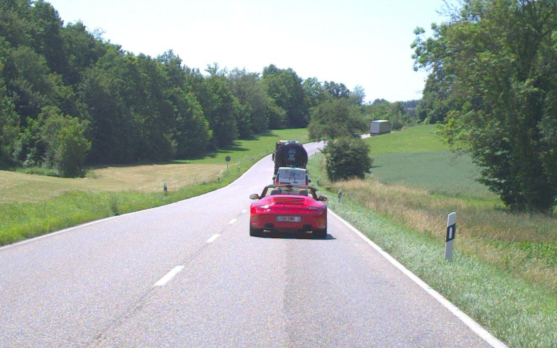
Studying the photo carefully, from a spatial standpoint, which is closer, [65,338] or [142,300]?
[65,338]

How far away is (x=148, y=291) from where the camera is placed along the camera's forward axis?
18.3 m

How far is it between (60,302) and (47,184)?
3797 cm

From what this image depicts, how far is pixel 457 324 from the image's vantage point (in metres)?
14.9

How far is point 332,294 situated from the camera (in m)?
18.2

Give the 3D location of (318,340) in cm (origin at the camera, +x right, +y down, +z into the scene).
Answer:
(37, 151, 1323)

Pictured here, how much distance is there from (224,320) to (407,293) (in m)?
4.54

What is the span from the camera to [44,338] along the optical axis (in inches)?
517

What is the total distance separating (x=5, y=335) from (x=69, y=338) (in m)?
0.66

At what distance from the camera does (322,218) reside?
3300cm

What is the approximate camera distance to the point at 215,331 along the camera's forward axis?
45.7 feet

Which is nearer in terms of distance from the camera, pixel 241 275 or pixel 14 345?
pixel 14 345

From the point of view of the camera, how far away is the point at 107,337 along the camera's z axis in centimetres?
1330

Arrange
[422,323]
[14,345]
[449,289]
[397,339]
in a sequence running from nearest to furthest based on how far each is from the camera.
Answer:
[14,345] → [397,339] → [422,323] → [449,289]

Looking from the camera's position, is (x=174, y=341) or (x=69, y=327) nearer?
(x=174, y=341)

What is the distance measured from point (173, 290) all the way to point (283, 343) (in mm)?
5677

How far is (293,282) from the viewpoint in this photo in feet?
66.3

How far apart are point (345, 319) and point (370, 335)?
1522 millimetres

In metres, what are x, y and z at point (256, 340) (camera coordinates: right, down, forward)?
(-0.20, 1.50, 13.13)

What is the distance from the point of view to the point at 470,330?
14419mm

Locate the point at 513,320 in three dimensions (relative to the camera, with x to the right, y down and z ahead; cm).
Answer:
(236, 146, 1446)

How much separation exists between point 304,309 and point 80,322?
2.86 metres

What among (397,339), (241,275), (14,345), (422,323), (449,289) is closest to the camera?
(14,345)
